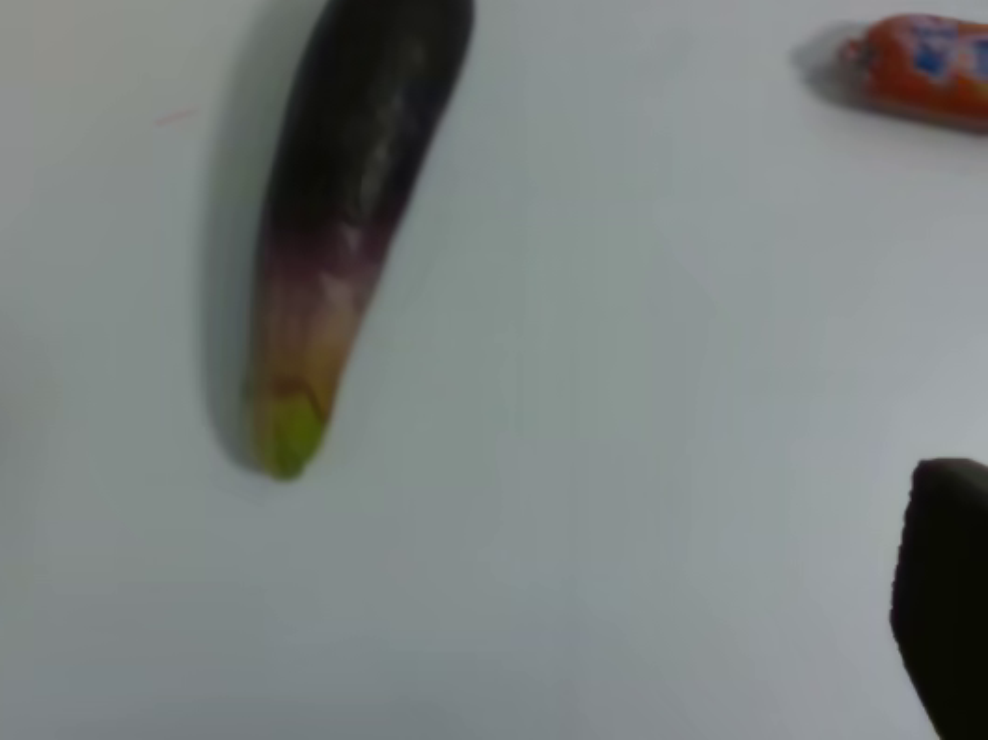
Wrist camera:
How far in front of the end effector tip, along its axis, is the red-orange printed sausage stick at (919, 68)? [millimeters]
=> ~217 mm
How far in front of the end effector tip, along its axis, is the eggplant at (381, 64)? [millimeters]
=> ~197 mm
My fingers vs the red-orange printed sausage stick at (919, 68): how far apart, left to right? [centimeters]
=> Right by 14.4 cm
